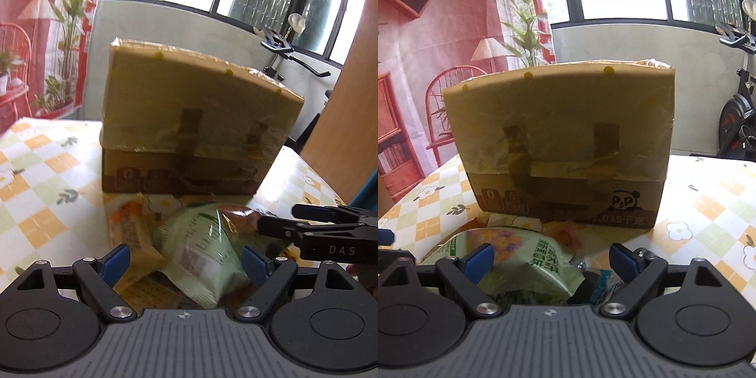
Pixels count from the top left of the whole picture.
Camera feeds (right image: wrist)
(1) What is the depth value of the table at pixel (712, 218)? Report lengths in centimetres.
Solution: roughly 31.3 cm
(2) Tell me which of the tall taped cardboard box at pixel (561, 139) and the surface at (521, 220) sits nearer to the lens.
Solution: the tall taped cardboard box at pixel (561, 139)
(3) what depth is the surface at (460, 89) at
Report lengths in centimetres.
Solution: roughly 25.0 cm
